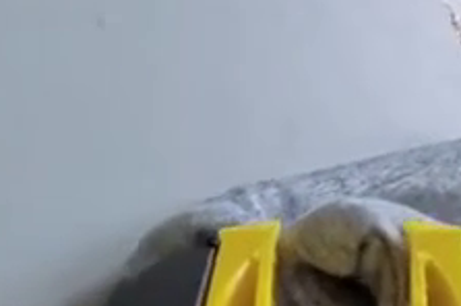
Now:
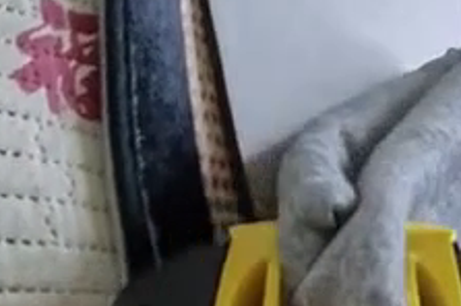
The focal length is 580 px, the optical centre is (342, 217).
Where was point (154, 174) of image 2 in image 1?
out of view
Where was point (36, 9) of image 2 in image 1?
out of view
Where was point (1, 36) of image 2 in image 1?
out of view
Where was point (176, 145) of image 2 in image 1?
out of view
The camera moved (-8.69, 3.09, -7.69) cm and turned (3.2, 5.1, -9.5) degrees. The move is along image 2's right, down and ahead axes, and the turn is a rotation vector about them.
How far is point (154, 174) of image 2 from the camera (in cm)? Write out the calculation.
In image 1: out of view, so can't triangulate
Estimated depth ≈ 18.0 cm
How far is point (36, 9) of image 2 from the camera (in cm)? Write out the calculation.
In image 1: out of view, so can't triangulate
Estimated depth ≈ 17.3 cm
